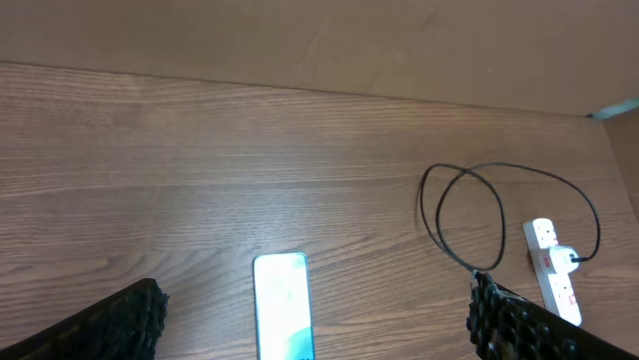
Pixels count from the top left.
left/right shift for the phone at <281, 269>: 5.5 cm to the left
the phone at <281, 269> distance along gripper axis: 28.5 cm
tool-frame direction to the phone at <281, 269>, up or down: down
